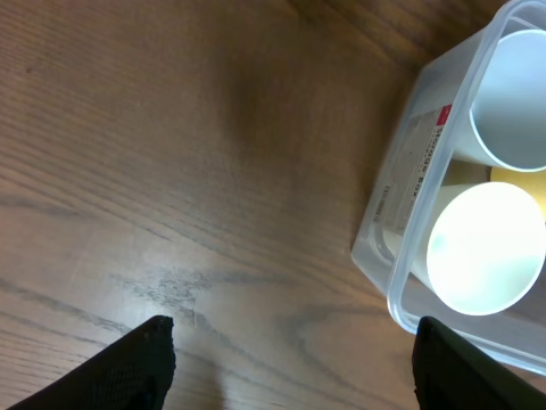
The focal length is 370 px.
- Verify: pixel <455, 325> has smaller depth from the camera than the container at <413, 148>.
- Yes.
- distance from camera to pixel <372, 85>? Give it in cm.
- 27.4 centimeters.
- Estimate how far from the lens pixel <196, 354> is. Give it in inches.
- 10.9 inches.
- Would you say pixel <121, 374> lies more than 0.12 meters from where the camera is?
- No.
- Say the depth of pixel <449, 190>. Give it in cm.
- 19.8 centimeters.
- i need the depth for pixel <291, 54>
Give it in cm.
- 26.4 centimeters.
